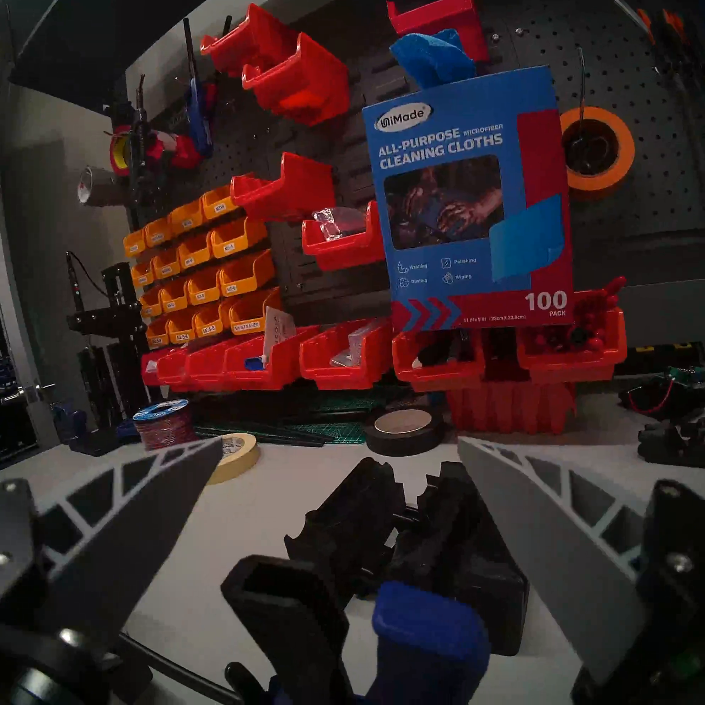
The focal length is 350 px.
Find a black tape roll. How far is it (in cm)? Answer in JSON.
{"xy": [401, 431], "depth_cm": 44.7}
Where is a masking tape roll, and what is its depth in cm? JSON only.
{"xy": [234, 456], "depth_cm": 46.5}
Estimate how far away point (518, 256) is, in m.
0.309
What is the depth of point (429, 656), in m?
0.071
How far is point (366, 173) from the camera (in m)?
0.556
